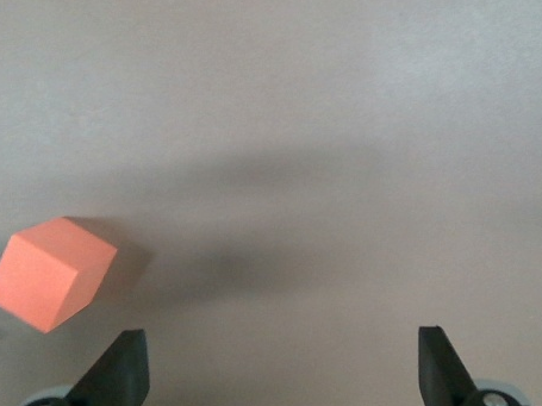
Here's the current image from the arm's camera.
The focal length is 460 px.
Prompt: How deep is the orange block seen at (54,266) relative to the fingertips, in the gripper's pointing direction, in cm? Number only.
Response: 18.4

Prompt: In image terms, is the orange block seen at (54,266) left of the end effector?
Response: Yes.

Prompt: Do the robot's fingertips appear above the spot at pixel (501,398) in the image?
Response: Yes.

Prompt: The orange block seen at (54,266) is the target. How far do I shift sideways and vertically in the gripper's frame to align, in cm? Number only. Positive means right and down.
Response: -18.6, 3.8

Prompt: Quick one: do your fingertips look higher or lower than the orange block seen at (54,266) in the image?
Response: Lower.

